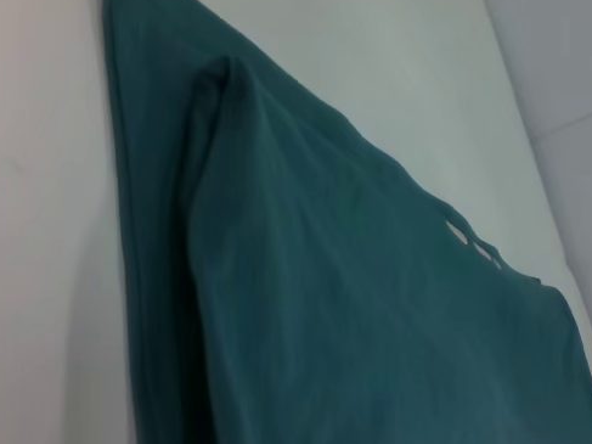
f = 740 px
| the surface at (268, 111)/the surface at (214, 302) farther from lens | the surface at (268, 111) |
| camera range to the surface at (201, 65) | 32.0 centimetres |
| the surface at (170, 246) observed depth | 25.1 centimetres |
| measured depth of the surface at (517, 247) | 72.7 centimetres |
